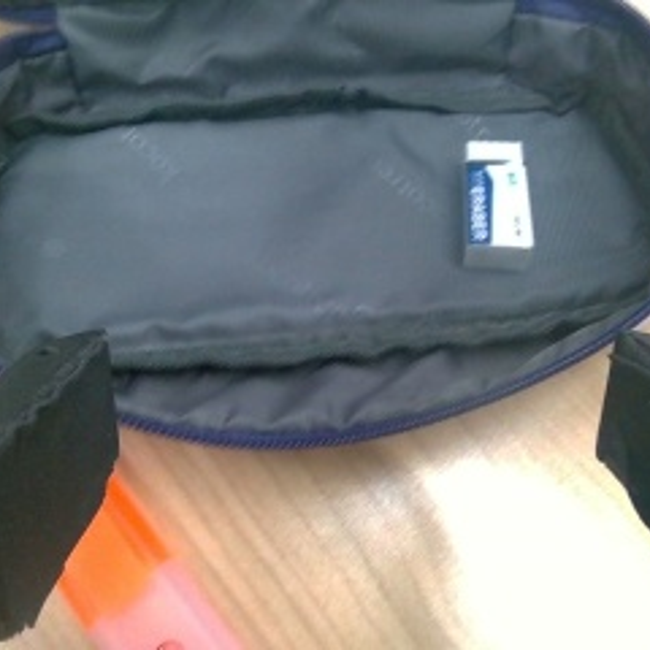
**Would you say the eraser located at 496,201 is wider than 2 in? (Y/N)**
N

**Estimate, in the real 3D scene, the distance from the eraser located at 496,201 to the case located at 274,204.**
roughly 2.6 in

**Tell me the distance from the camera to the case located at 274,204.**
7.3 in.

